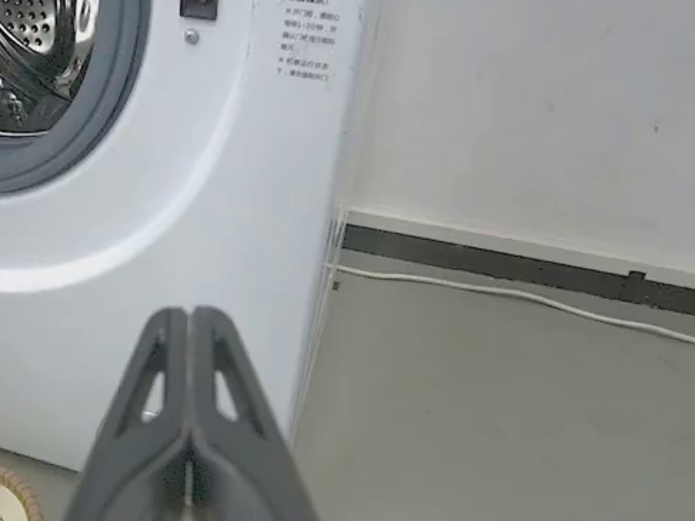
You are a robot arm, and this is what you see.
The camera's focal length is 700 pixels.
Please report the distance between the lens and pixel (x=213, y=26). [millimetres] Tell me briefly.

The distance between the lens and pixel (x=213, y=26) is 414 mm.

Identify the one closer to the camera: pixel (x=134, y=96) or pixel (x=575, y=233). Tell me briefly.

The nearer to the camera, of pixel (x=134, y=96) and pixel (x=575, y=233), is pixel (x=134, y=96).

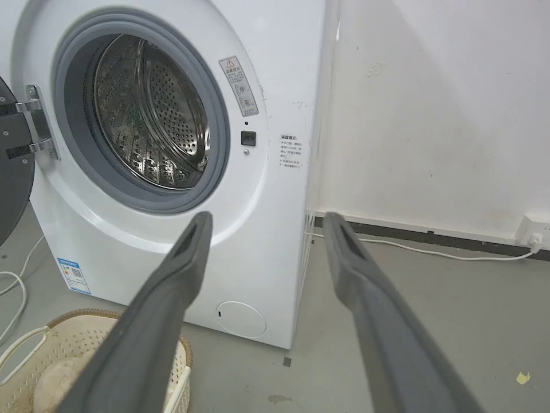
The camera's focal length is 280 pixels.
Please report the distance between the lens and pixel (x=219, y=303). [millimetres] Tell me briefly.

The distance between the lens and pixel (x=219, y=303) is 597 mm.

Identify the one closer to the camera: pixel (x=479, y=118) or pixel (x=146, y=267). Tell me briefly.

The nearer to the camera, of pixel (x=479, y=118) and pixel (x=146, y=267), is pixel (x=146, y=267).

